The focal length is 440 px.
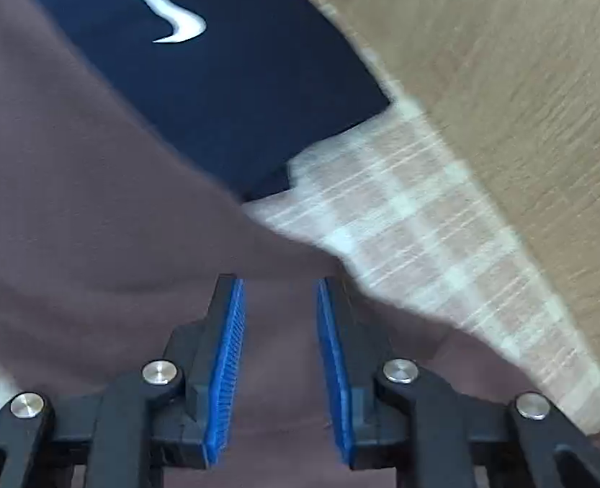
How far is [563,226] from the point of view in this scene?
0.781 ft

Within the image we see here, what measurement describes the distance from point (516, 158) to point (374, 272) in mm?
112

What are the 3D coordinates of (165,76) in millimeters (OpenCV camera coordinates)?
(-85, -103, 255)

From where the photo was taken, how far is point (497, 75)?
0.752 ft

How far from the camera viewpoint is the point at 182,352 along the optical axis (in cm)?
8.8

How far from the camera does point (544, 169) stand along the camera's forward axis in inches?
9.18

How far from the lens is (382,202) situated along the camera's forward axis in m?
0.27

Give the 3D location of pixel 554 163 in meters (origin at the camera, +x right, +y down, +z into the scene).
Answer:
(0.149, -0.041, 0.225)

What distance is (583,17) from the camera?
0.16 metres

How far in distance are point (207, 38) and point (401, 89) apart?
0.466ft

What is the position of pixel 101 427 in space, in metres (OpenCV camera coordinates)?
(-0.032, 0.032, 0.064)

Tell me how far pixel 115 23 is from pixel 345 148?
0.603ft

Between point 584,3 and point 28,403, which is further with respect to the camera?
point 584,3

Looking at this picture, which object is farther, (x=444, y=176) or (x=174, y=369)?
(x=444, y=176)

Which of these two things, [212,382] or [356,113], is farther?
[356,113]

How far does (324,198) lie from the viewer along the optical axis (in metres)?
0.27

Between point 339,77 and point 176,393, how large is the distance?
0.823 ft

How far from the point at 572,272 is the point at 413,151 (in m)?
0.14

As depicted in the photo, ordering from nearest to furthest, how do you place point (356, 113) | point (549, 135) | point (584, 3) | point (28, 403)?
1. point (28, 403)
2. point (584, 3)
3. point (549, 135)
4. point (356, 113)

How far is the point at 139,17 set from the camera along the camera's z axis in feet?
0.88

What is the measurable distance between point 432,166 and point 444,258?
63mm

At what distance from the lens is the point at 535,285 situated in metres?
0.26

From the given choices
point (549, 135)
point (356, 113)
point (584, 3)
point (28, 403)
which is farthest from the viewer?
point (356, 113)
